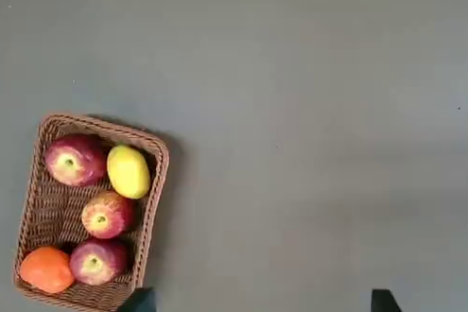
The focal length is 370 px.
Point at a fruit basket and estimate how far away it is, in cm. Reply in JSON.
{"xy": [51, 221], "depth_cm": 58.5}
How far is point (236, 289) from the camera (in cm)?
63.0
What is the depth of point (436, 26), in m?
0.578
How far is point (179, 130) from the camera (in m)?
0.595
